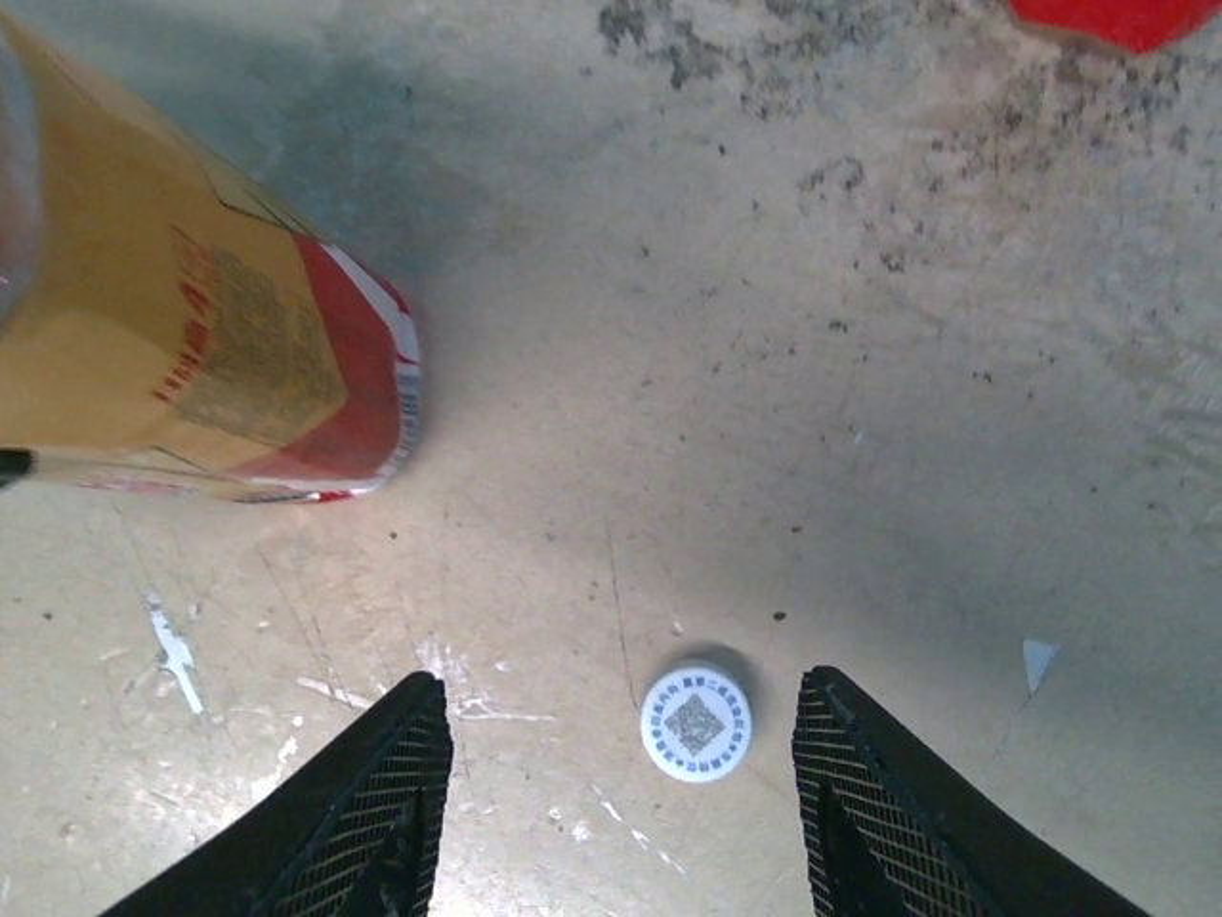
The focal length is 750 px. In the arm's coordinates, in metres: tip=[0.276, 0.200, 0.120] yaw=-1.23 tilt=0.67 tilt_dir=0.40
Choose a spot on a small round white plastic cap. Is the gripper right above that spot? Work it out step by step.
Small round white plastic cap: at (697, 711)
Going straight down, the gripper lands at: (643, 649)
Offset right in the picture ≈ 0.014 m
Offset up in the picture ≈ -0.015 m
Picture right, in the arm's axes = (cos(yaw), sin(yaw)) = (cos(-1.23), sin(-1.23)) = (0.334, -0.942)
Picture up, in the arm's axes = (-sin(yaw), cos(yaw)) = (0.942, 0.334)
Move = offset right · picture right + offset up · picture up = 0.014 · (0.334, -0.942) + (-0.015) · (0.942, 0.334) = (-0.009, -0.018) m
New position = tip + move = (0.276, 0.200) + (-0.009, -0.018) = (0.267, 0.182) m
Distance to move = √((-0.009)² + (-0.018)²) = 0.02012 m
Lined up (within 0.02 m)? 0.02012 ≥ 0.02, so no
